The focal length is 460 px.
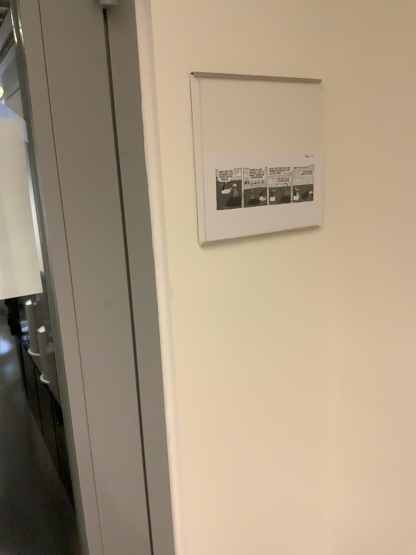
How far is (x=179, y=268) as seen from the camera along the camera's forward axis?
619 mm

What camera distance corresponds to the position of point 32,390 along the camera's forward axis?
287 cm

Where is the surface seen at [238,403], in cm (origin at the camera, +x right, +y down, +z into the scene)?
(5, 20, 71)

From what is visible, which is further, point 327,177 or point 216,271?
point 327,177

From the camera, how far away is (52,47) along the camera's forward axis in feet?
1.66

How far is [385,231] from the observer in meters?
0.66

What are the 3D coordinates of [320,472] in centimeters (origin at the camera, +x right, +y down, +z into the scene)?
(21, 36, 84)

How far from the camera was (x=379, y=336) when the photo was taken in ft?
2.30

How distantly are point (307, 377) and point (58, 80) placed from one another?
1.89ft

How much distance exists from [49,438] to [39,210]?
93.7 inches

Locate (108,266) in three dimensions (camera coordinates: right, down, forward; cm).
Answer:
(-13, -1, 59)

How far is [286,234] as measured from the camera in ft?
2.29

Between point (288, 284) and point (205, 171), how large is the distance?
0.74ft

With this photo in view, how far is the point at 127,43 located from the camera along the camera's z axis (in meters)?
0.55

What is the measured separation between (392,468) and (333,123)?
1.76 feet

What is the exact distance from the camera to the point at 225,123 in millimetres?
609

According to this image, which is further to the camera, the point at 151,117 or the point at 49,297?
the point at 49,297

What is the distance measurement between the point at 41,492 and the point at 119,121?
2.36 metres

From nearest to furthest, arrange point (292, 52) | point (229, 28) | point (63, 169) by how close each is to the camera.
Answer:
point (63, 169), point (229, 28), point (292, 52)

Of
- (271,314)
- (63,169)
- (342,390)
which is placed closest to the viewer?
(63,169)

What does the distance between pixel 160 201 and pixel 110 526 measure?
1.53ft

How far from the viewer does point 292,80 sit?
652 millimetres

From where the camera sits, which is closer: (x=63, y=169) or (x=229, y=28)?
(x=63, y=169)
